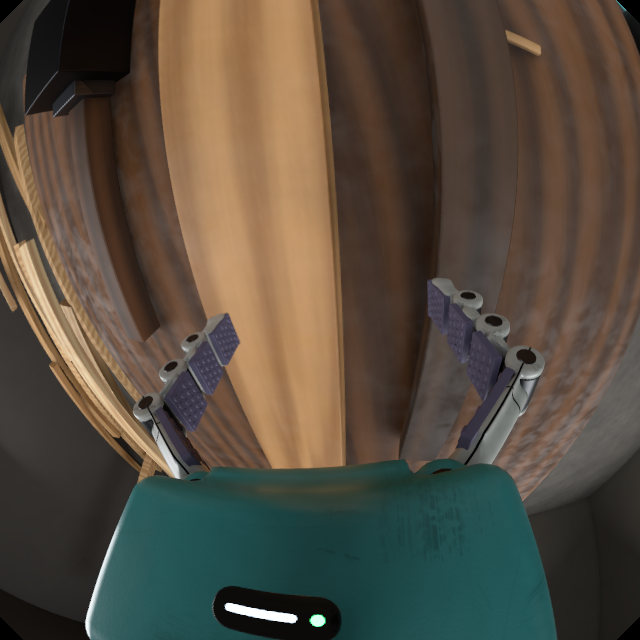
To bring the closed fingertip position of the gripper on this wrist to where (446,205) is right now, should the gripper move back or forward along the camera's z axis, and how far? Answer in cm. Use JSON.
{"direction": "back", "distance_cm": 1.8}

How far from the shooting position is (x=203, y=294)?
0.226m

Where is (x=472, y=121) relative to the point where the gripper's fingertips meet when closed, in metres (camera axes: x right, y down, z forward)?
(0.080, -0.106, -0.051)

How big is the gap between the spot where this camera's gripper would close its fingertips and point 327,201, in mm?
73

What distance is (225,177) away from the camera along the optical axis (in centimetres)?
16.2

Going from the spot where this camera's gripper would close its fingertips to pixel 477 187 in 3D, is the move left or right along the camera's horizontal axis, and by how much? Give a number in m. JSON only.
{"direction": "right", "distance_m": 0.087}

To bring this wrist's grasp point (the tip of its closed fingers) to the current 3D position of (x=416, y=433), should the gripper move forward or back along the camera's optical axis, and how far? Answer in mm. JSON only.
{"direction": "forward", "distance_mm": 108}

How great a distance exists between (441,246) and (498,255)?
40 millimetres

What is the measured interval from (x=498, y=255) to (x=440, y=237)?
0.042 m

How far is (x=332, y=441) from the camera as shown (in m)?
0.312

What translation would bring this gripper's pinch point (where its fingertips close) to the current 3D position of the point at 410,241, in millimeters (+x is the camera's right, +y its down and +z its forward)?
(65, -56, 37)

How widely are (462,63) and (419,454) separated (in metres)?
0.373

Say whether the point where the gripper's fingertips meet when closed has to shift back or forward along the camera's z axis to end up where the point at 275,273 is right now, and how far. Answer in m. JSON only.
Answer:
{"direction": "forward", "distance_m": 0.048}

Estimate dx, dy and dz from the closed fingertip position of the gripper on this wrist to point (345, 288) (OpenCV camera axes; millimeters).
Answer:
(17, -23, 72)

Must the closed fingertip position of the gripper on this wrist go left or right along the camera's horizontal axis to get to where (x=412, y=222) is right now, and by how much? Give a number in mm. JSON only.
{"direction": "right", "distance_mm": 64}

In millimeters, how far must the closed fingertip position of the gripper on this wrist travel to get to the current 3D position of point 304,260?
55

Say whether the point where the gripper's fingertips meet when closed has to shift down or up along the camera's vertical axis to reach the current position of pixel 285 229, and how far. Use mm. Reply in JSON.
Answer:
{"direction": "up", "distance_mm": 59}

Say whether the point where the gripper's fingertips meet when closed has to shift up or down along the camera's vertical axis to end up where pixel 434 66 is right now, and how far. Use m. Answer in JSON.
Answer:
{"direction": "up", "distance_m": 0.135}

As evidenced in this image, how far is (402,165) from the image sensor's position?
157 millimetres

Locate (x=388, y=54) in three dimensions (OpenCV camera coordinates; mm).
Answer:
(47, -182, 110)
